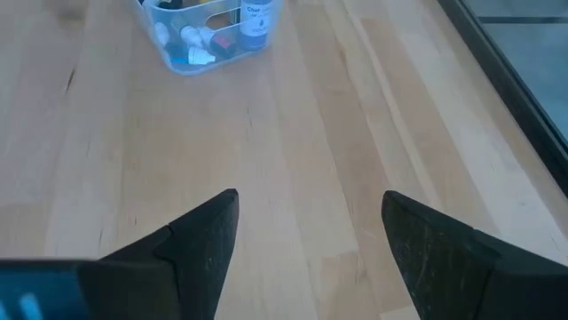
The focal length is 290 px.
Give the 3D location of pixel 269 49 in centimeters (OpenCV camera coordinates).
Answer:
(-1.7, -12.9, 33.2)

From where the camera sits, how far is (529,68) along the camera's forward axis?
1819mm

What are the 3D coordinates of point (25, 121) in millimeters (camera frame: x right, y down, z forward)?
(-223, -34, 245)

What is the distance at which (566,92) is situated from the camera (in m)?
1.766

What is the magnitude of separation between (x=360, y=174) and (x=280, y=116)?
9.8 centimetres

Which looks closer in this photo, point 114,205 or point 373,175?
point 114,205

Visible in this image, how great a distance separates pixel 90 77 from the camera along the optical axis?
0.276m

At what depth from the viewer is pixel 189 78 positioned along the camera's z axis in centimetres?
29.4

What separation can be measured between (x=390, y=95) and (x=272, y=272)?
0.233 metres

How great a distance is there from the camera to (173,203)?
23.3cm

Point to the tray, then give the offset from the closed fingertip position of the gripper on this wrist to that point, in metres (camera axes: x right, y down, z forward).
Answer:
[209, 32], offset (-0.080, -0.138, 0.156)

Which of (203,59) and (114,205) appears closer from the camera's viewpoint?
(114,205)

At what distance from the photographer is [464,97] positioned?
0.347m

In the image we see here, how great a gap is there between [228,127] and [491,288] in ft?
0.799

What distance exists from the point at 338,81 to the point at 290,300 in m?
0.231

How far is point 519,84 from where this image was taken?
0.347 m

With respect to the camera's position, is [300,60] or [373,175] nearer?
[373,175]

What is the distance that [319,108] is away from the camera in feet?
0.991
